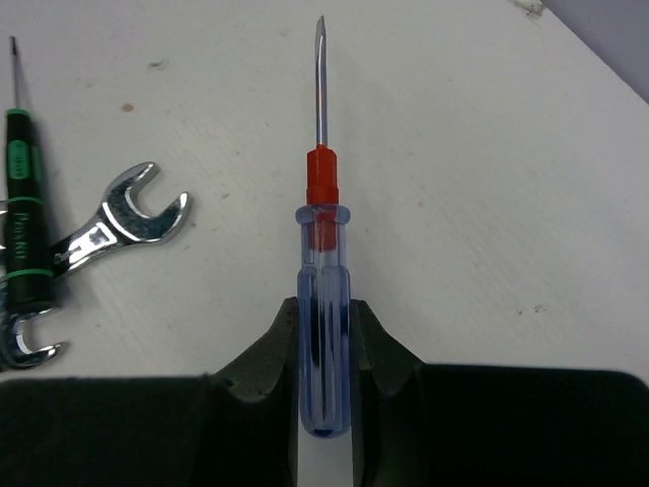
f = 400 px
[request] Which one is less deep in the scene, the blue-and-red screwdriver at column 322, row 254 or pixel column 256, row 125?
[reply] The nearer one is the blue-and-red screwdriver at column 322, row 254.
